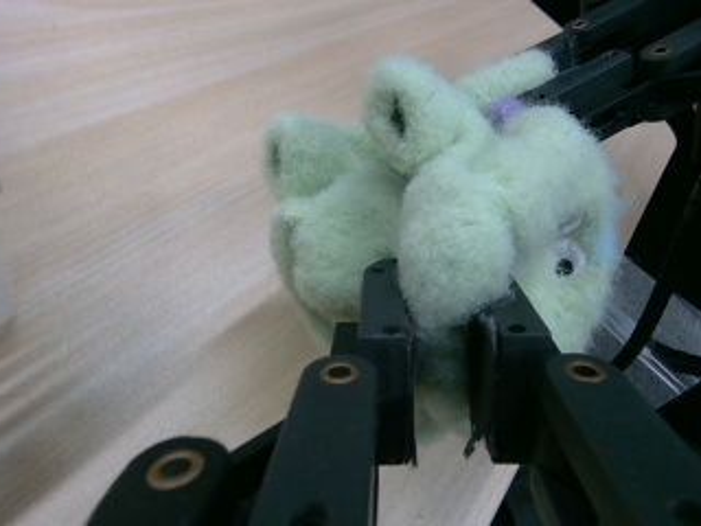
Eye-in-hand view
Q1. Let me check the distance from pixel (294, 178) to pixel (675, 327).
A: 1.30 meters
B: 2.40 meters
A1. A

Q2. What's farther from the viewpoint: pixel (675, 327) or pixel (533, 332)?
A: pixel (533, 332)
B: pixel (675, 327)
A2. B

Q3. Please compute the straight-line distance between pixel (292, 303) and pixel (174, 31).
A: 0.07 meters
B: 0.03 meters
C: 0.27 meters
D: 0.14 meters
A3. D

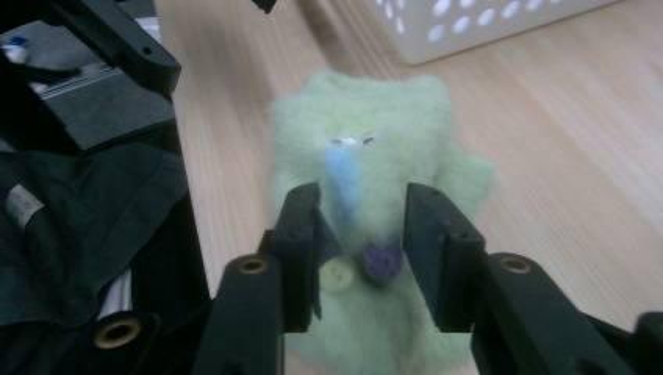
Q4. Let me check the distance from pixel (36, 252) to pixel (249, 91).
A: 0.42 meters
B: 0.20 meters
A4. B

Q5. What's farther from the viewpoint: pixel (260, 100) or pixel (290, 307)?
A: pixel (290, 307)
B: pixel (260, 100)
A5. B

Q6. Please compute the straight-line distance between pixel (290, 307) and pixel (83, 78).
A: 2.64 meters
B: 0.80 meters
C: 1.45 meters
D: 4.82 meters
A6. C

